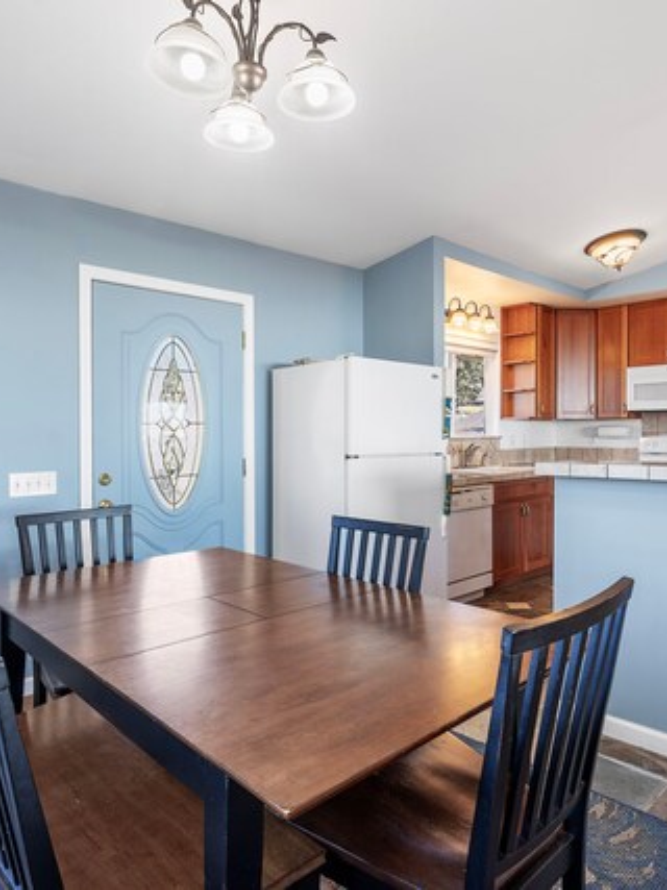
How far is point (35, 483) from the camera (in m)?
2.75
